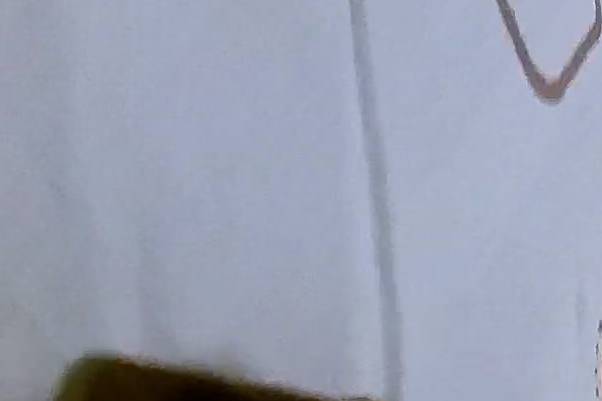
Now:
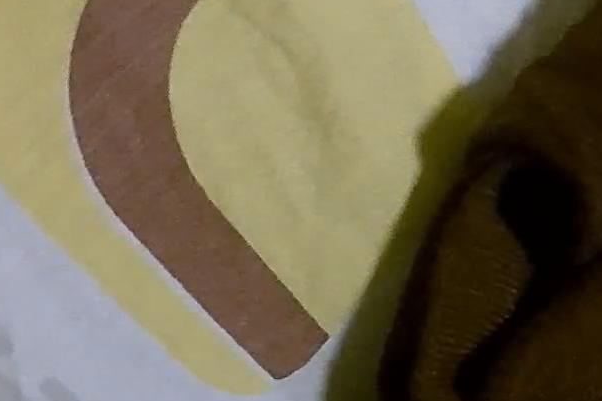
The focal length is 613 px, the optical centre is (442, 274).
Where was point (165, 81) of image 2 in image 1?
out of view
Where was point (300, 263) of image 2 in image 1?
out of view
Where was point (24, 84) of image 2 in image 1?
out of view
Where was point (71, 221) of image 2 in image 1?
out of view
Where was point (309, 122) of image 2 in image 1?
out of view
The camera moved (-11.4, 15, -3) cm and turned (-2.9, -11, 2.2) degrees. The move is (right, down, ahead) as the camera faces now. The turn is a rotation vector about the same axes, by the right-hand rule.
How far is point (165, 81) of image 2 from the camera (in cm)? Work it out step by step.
Match in image 1: out of view, so can't triangulate
Depth ≈ 7.8 cm
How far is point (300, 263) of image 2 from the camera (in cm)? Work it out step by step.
Match in image 1: out of view, so can't triangulate
Depth ≈ 9.6 cm
